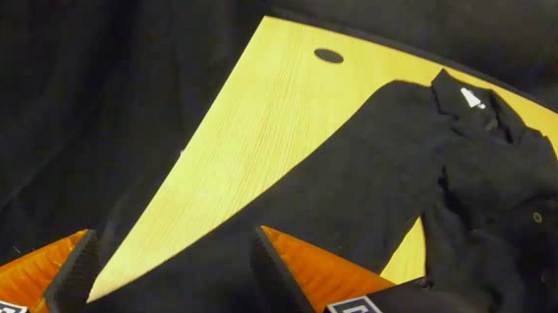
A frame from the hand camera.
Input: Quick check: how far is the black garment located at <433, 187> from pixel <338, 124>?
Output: 142 millimeters
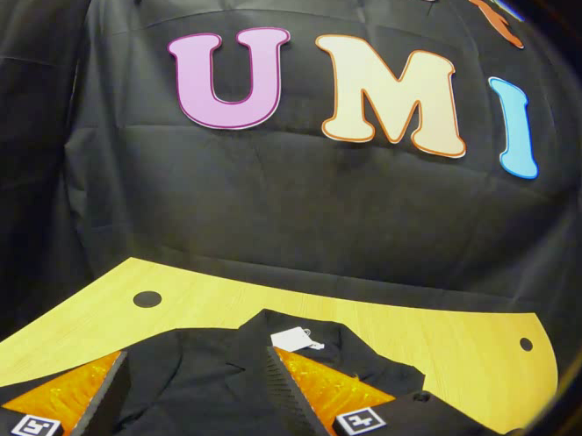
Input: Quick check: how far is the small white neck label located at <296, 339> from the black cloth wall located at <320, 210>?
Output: 368 millimeters
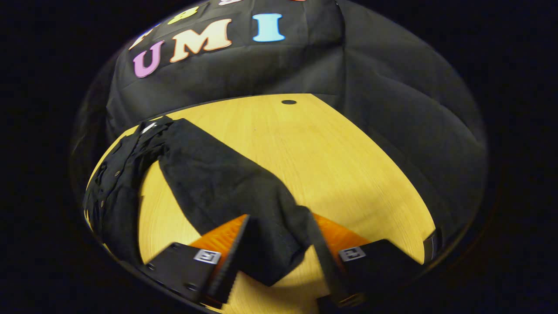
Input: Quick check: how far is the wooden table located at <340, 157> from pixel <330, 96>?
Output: 710 millimeters
